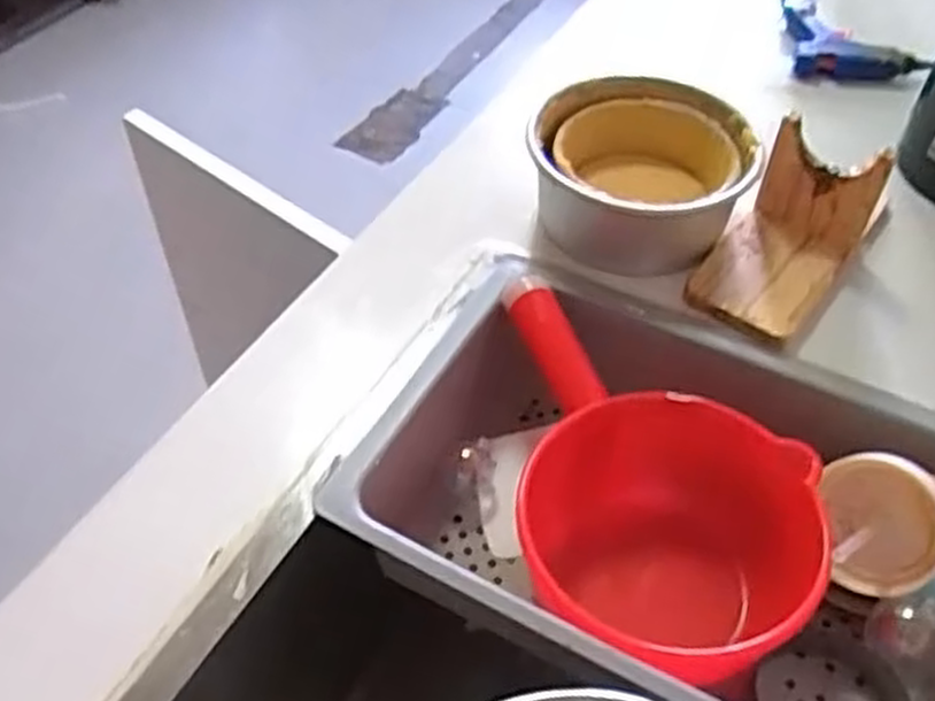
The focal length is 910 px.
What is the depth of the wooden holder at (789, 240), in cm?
63.0
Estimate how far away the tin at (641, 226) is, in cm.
68.1
